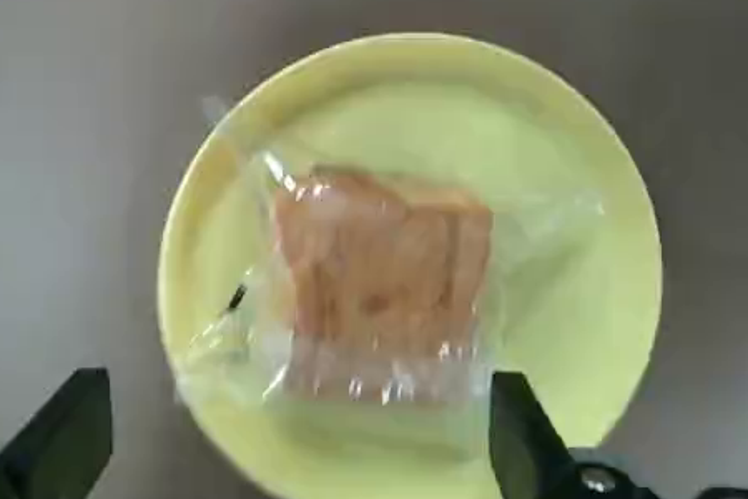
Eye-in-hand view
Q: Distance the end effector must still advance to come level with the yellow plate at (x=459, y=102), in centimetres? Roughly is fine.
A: I'd say 10 cm.
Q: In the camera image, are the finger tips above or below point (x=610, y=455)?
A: In the camera image, the finger tips are above point (x=610, y=455).
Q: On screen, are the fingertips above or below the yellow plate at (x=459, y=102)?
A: In the photo, the fingertips are below the yellow plate at (x=459, y=102).
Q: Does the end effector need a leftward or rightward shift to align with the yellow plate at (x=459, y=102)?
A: I'm going with right.
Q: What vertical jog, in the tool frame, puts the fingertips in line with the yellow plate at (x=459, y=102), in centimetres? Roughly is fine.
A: Shift 6 cm up.
